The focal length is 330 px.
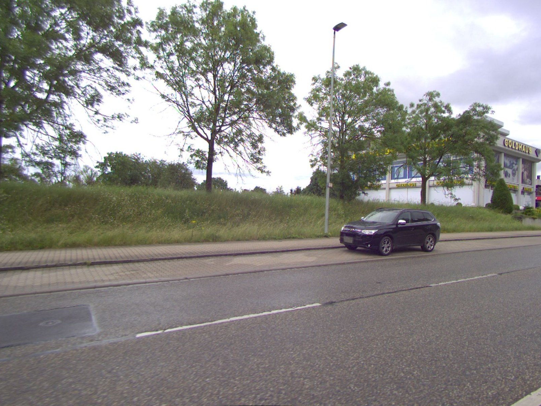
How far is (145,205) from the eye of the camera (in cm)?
1616

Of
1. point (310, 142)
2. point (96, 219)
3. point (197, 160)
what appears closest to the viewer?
point (96, 219)

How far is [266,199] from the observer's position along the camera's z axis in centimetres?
2047

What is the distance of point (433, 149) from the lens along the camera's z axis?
28.9m

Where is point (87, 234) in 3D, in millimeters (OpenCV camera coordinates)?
(-6508, 1089, 11620)

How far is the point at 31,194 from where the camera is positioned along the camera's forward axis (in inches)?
566

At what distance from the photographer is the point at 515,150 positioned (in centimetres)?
4549

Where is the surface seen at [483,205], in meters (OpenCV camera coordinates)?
(23.50, 0.27, 37.60)

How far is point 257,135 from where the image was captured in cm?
1747

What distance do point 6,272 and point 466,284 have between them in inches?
408

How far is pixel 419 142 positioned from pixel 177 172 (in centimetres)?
4546

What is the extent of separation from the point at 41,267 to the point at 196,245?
4886 mm

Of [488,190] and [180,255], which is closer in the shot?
[180,255]

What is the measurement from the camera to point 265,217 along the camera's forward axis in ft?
62.0

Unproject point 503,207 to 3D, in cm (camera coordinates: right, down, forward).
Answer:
(2445, 44, 3569)

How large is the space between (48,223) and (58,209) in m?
1.17

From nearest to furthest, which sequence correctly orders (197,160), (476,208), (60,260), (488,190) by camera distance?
1. (60,260)
2. (197,160)
3. (476,208)
4. (488,190)

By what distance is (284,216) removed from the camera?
19499 mm

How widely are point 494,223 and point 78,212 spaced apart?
29.7 m

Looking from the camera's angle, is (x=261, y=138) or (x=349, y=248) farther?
(x=261, y=138)

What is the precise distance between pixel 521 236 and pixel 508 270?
14.5m

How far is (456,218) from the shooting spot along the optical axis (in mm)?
24720

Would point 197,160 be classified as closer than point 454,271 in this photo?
No
